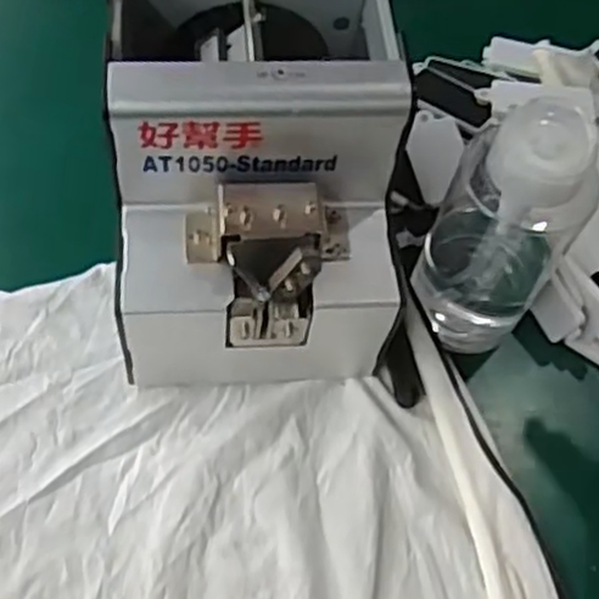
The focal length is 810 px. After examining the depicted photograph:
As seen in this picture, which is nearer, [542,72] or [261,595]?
[261,595]

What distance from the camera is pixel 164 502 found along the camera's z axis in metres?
0.37

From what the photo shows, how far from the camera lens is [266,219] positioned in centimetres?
34.4

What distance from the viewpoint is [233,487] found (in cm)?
38.6

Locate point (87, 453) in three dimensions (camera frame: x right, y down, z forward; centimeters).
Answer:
(-10.3, 7.4, 38.5)

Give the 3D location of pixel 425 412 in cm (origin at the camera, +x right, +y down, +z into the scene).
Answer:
(6.4, 5.7, 41.2)

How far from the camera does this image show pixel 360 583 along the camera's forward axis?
0.36 m

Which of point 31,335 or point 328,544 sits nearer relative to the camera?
point 328,544

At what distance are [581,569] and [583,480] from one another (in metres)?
0.04

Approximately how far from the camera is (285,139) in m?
0.34

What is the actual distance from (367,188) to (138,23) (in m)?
0.13

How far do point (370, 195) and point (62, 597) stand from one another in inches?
9.00

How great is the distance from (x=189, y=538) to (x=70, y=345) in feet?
0.39

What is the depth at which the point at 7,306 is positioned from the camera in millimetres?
421

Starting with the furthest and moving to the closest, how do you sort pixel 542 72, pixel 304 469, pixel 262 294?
1. pixel 542 72
2. pixel 304 469
3. pixel 262 294

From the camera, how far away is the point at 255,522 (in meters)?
0.38

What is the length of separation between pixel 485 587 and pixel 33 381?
0.24m

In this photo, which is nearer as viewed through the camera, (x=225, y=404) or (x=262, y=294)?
(x=262, y=294)

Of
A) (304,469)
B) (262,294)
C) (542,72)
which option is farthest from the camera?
(542,72)

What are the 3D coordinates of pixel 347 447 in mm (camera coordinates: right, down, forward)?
(24, 73, 398)

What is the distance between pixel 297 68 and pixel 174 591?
232mm

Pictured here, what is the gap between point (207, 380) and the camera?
1.348 feet

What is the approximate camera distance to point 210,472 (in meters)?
0.38
